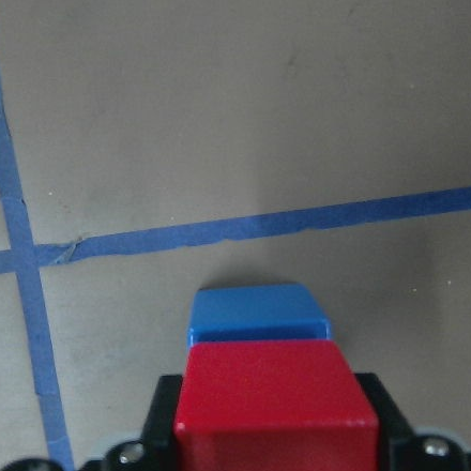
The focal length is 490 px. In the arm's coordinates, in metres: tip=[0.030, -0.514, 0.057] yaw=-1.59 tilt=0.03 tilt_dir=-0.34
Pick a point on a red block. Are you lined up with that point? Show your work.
Red block: pixel (271, 404)
Going straight down, the gripper lands at: (267, 404)
Error right in the image ≈ -0.002 m
Error up in the image ≈ 0.016 m
Image right, in the arm's axes = (cos(yaw), sin(yaw)) = (cos(-1.59), sin(-1.59)) = (-0.019, -1.000)
Image up, in the arm's axes = (-sin(yaw), cos(yaw)) = (1.000, -0.019)
Move = error right × image right + error up × image up = -0.002 × (-0.019, -1.000) + 0.016 × (1.000, -0.019) = (0.016, 0.002) m
New position = tip + move = (0.030, -0.514) + (0.016, 0.002) = (0.046, -0.512) m
Length of the move = √(0.016² + 0.002²) = 0.016 m
Lined up (within 0.02 m)? 0.016 < 0.02, so yes
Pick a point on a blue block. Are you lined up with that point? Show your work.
Blue block: pixel (258, 313)
Going straight down, the gripper lands at: (267, 404)
Error right in the image ≈ -0.001 m
Error up in the image ≈ 0.024 m
Image right, in the arm's axes = (cos(yaw), sin(yaw)) = (cos(-1.59), sin(-1.59)) = (-0.019, -1.000)
Image up, in the arm's axes = (-sin(yaw), cos(yaw)) = (1.000, -0.019)
Move = error right × image right + error up × image up = -0.001 × (-0.019, -1.000) + 0.024 × (1.000, -0.019) = (0.024, 0.001) m
New position = tip + move = (0.030, -0.514) + (0.024, 0.001) = (0.054, -0.513) m
Length of the move = √(0.024² + 0.001²) = 0.024 m
Lined up (within 0.02 m)? 0.024 ≥ 0.02, so no
